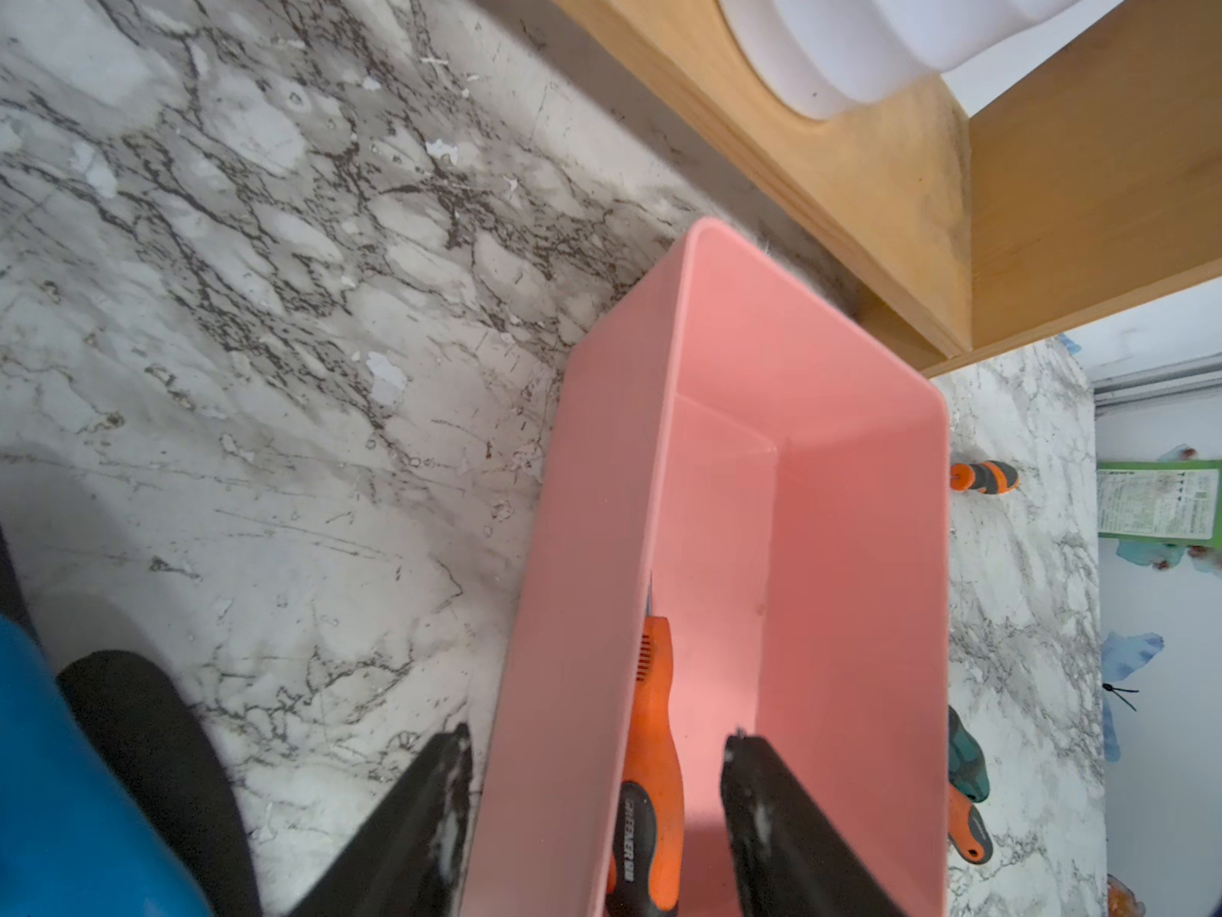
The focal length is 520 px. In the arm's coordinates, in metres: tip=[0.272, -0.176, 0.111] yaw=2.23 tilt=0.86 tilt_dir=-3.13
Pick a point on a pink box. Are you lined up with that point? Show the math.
Pink box: pixel (749, 453)
Where the gripper would land if lowered vertically: (425, 669)
Offset right in the picture: about 0.157 m
Offset up in the picture: about 0.086 m
Picture right, in the arm's axes = (cos(yaw), sin(yaw)) = (cos(2.23), sin(2.23)) = (-0.612, 0.790)
Picture up, in the arm's axes = (-sin(yaw), cos(yaw)) = (-0.790, -0.612)
Move = offset right * picture right + offset up * picture up = 0.157 * (-0.612, 0.790) + 0.086 * (-0.790, -0.612) = (-0.164, 0.071) m
Target = tip + move = (0.272, -0.176) + (-0.164, 0.071) = (0.108, -0.105) m
Distance to move = sqrt((-0.164)^2 + 0.071^2) = 0.179 m
Lined up (within 0.02 m)? 0.179 >= 0.02, so no
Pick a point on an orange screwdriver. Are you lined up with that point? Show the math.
Orange screwdriver: pixel (647, 845)
Where the gripper would land if lowered vertically: (425, 669)
Offset right in the picture: about 0.054 m
Offset up in the picture: about -0.047 m
Picture right, in the arm's axes = (cos(yaw), sin(yaw)) = (cos(2.23), sin(2.23)) = (-0.612, 0.790)
Picture up, in the arm's axes = (-sin(yaw), cos(yaw)) = (-0.790, -0.612)
Move = offset right * picture right + offset up * picture up = 0.054 * (-0.612, 0.790) + (-0.047) * (-0.790, -0.612) = (0.004, 0.071) m
Target = tip + move = (0.272, -0.176) + (0.004, 0.071) = (0.276, -0.105) m
Distance to move = sqrt(0.004^2 + 0.071^2) = 0.071 m
Lined up (within 0.02 m)? 0.071 >= 0.02, so no
